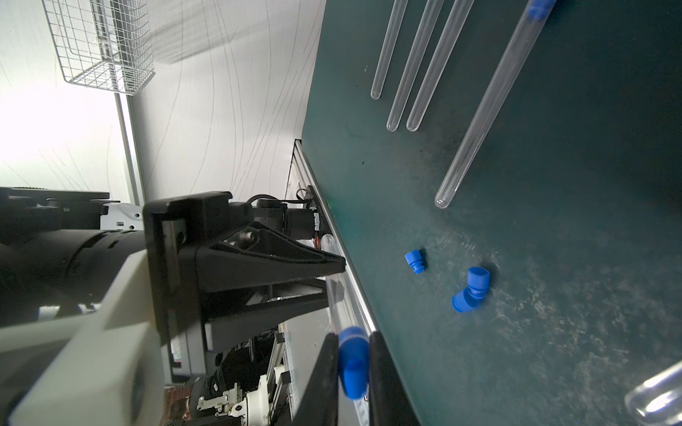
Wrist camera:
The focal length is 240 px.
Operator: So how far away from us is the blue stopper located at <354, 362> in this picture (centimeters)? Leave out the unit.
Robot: 8.1
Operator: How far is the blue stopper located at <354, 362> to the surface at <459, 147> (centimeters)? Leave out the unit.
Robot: 19.3
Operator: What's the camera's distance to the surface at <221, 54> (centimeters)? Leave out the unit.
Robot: 55.1
